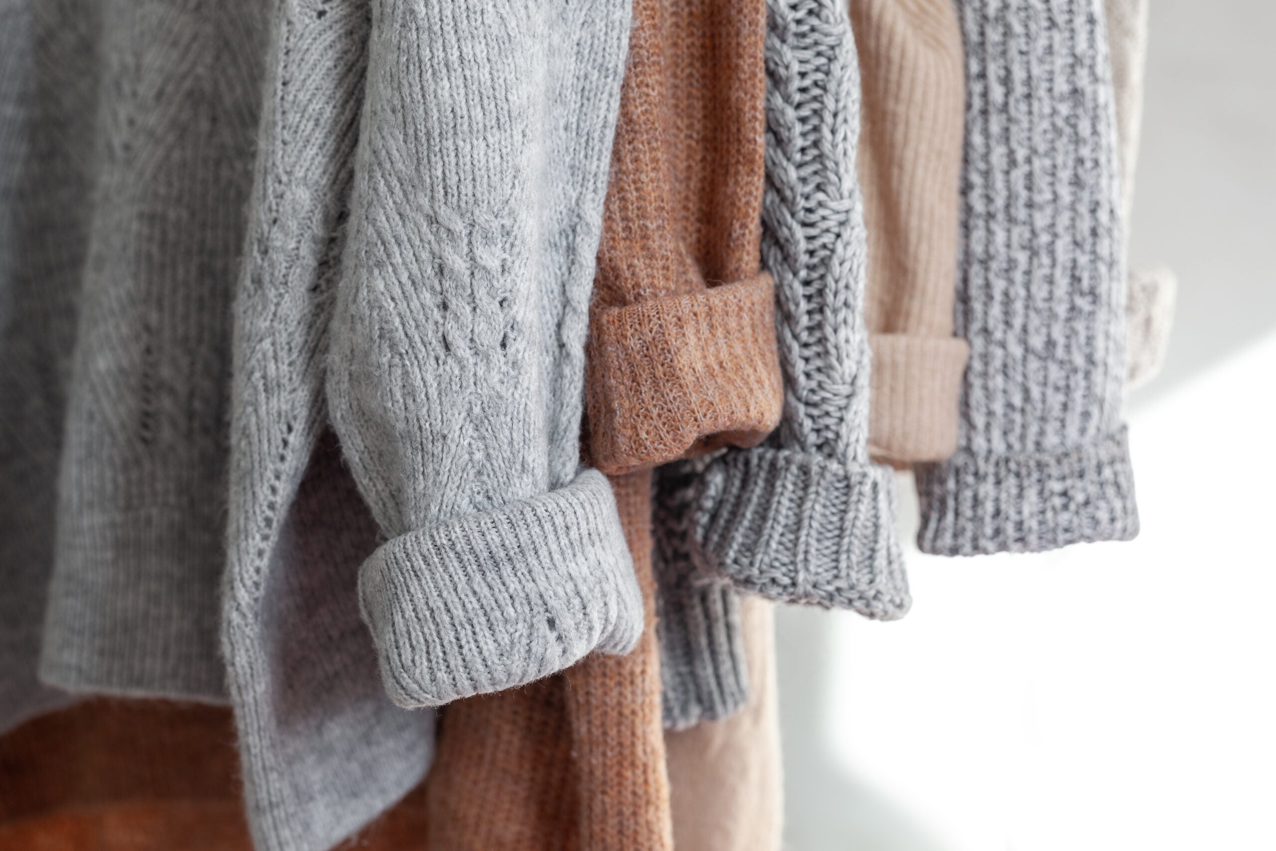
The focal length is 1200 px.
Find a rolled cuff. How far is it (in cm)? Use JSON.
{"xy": [502, 595], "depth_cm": 51.5}
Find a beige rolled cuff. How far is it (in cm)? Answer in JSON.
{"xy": [915, 397], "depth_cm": 61.5}
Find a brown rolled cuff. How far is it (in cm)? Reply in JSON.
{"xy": [683, 377], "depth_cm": 55.7}
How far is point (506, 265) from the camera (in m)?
0.53
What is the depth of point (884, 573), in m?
0.59
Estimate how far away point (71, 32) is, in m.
0.72
